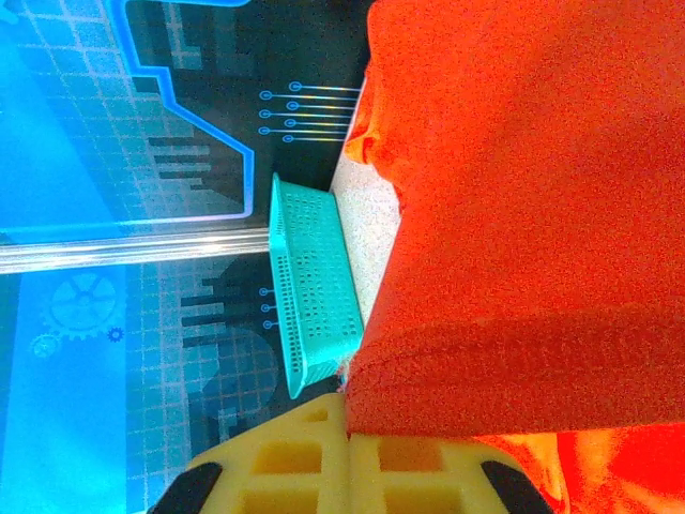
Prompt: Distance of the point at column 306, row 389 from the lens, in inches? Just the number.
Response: 33.5

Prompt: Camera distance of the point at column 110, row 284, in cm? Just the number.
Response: 85.8

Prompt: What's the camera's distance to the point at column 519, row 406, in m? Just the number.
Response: 0.066

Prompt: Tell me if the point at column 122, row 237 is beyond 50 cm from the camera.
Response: yep

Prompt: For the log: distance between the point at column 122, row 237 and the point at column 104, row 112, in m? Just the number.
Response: 0.363

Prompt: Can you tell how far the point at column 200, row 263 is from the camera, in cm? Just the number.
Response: 91.4

